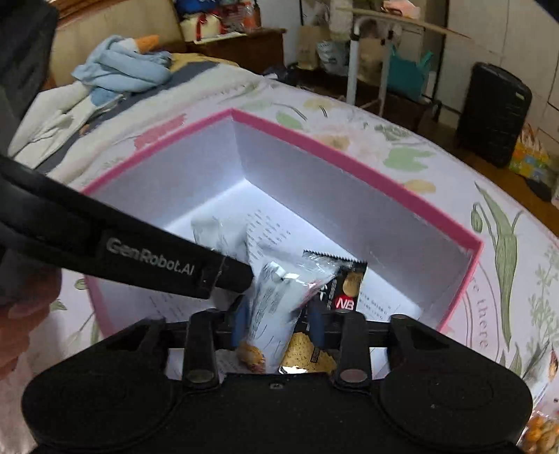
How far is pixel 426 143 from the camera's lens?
39.7 centimetres

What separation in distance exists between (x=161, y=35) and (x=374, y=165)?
1154 millimetres

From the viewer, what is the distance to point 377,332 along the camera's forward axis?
8.2cm

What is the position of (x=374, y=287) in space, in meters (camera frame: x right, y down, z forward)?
(0.095, 0.043, 0.235)

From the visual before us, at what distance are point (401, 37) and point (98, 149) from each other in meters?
1.74

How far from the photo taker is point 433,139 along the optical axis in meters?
1.16

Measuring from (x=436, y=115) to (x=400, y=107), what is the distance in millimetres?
356

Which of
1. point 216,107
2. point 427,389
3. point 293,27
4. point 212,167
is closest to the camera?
point 427,389

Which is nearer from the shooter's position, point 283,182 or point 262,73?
point 283,182

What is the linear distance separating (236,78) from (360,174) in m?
0.69

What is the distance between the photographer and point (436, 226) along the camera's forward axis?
0.15m

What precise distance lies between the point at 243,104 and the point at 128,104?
17.01 inches

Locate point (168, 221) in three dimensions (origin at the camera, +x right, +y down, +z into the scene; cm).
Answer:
(-13.6, -2.6, 31.1)

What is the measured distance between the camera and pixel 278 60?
1.09 metres

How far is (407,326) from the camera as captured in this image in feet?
0.26

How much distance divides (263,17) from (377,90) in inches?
33.16

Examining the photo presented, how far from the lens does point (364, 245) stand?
23.6 centimetres

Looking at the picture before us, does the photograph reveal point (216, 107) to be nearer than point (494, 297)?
No

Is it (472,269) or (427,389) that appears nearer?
(427,389)

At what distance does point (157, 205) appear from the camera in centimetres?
28.7

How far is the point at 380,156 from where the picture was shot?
372 millimetres

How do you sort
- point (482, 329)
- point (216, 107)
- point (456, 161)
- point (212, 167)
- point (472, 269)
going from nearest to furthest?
point (472, 269)
point (482, 329)
point (212, 167)
point (456, 161)
point (216, 107)

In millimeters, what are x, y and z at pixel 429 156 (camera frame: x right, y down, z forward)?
(262, -146, 371)
